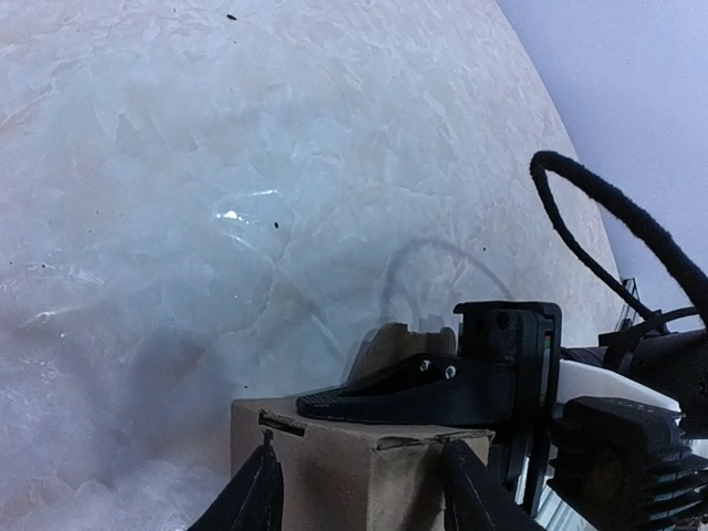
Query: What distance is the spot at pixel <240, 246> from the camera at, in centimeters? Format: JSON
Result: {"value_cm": 16.8}
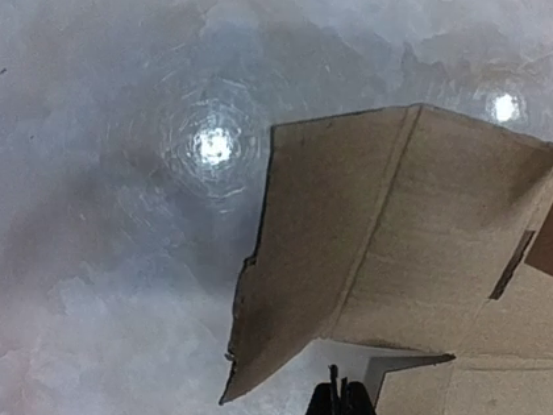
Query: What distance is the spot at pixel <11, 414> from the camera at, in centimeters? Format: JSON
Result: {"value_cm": 16.6}
